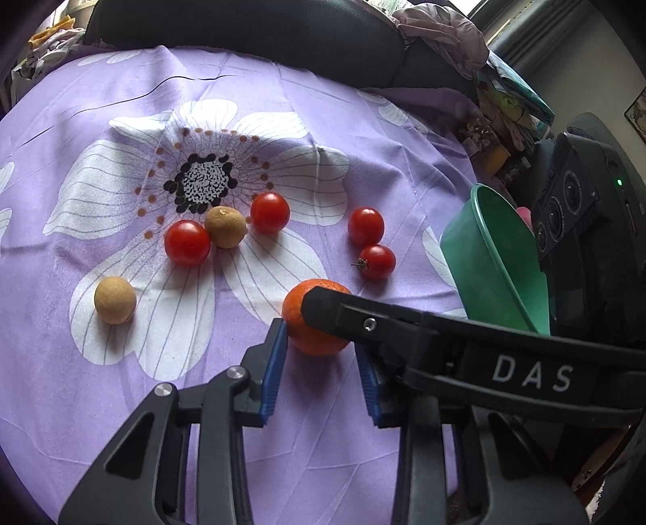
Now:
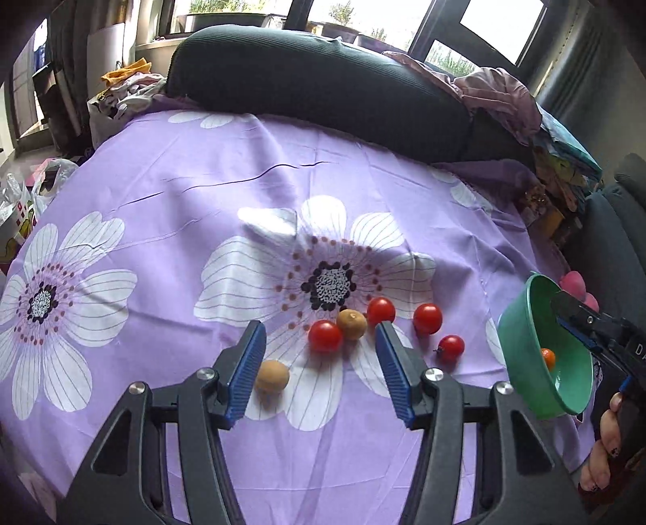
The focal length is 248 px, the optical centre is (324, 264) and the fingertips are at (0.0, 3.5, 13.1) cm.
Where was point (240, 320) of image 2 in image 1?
[86, 230]
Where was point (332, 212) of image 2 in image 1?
[219, 110]
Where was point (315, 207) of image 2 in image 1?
[199, 106]
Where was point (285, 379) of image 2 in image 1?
[128, 303]
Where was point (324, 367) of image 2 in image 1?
[188, 287]
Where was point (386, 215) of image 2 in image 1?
[289, 113]
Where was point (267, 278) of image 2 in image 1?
[126, 181]
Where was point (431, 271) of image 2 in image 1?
[342, 168]
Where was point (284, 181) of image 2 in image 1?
[172, 88]
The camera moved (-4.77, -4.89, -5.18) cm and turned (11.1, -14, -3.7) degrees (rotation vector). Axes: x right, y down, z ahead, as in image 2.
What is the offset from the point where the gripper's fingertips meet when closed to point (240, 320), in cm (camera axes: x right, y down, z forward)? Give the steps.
Same point in image 1: (86, 230)
Lens distortion: too large to triangulate
Depth by eye ≈ 17.7 cm
Right of the camera ≈ -6.3 cm
Down from the camera ≈ 4.2 cm
Offset = (right, down, depth) - fingertips = (-6.3, 4.2, 17.7) - (0.0, 3.5, 13.1) = (-6.3, 0.7, 4.6) cm
Between the fingers? no
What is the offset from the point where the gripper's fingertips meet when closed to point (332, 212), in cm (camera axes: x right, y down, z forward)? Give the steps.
Same point in image 1: (219, 110)
Lens distortion: too large to triangulate
Depth by eye ≈ 27.4 cm
Right of the camera = (x - centre x) · depth / focal length = (332 - 324) · 27.4 / 248 = 0.9 cm
Down from the camera = (y - centre y) · depth / focal length = (212 - 264) · 27.4 / 248 = -5.7 cm
Offset = (right, down, depth) - fingertips = (0.9, -5.7, 27.4) - (0.0, 3.5, 13.1) = (0.9, -9.2, 14.3) cm
Between the fingers? no
